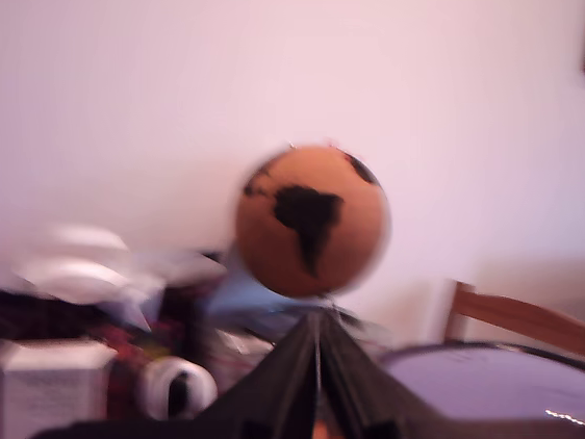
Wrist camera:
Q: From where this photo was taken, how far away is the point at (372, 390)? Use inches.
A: 3.5 in
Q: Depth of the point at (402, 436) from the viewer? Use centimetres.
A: 5.5 cm
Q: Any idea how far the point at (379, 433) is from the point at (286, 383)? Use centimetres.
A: 3.1 cm
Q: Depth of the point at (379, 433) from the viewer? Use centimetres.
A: 6.4 cm
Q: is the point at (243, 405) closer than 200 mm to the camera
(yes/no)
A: yes
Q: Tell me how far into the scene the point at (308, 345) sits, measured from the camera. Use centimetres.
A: 11.0 cm
